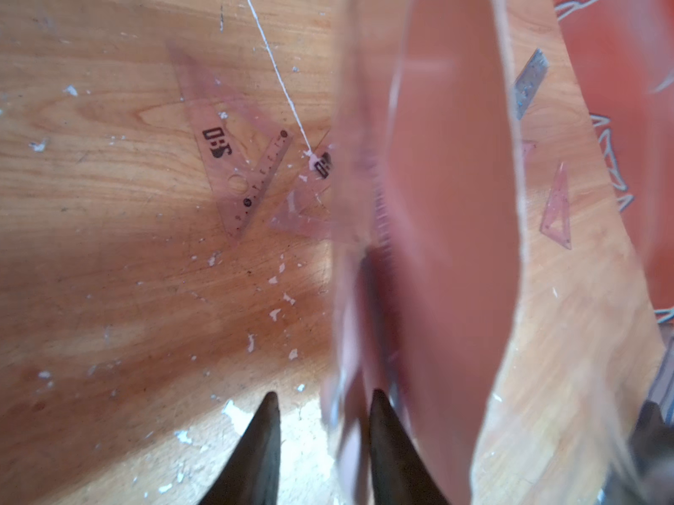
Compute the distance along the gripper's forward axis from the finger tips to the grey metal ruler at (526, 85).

About 344 millimetres

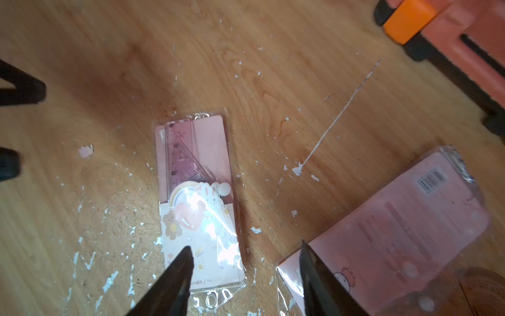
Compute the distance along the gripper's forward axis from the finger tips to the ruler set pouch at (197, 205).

About 85 millimetres

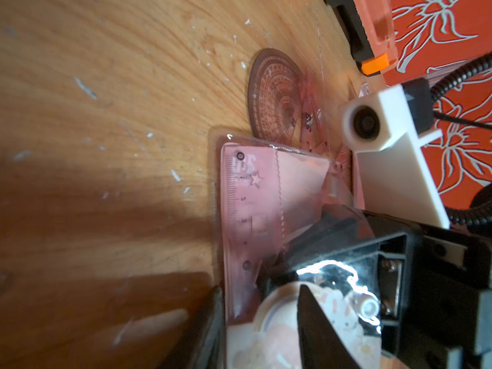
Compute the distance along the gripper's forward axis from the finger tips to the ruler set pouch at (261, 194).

About 41 millimetres

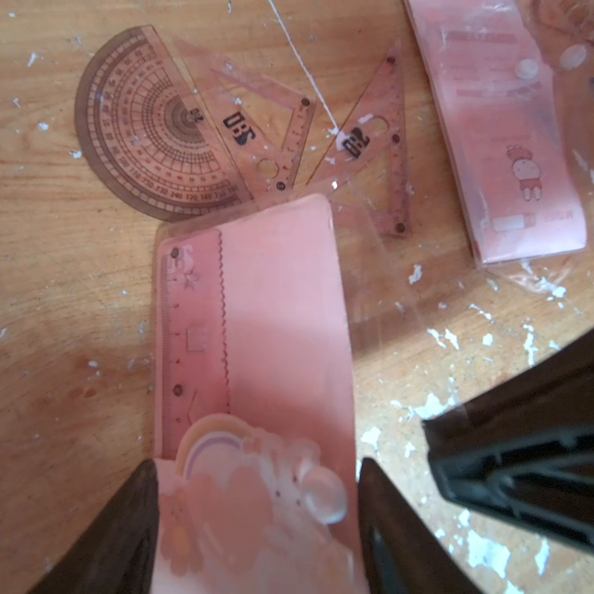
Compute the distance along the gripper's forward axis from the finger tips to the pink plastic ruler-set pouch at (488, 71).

About 174 millimetres

